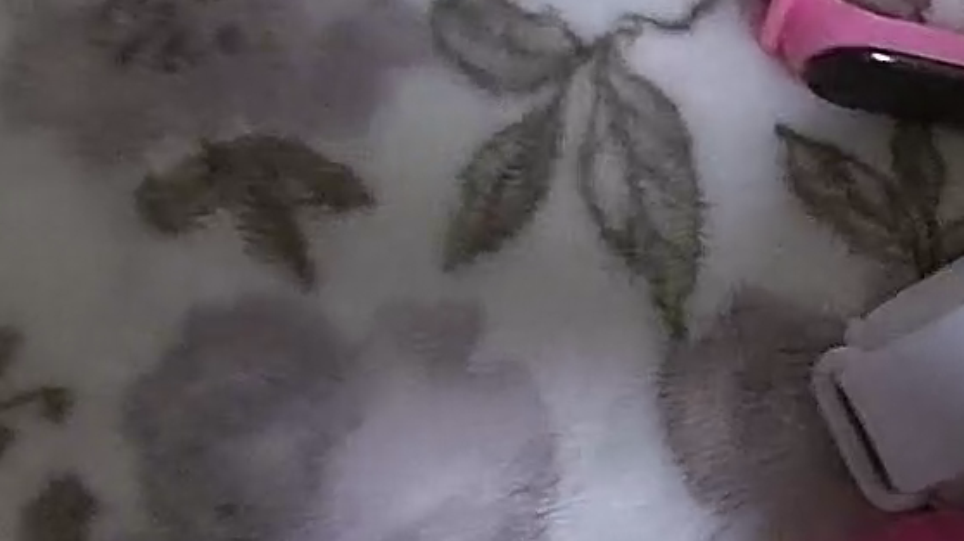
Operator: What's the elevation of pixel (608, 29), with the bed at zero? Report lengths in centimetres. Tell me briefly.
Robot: Its height is 0.0 centimetres.
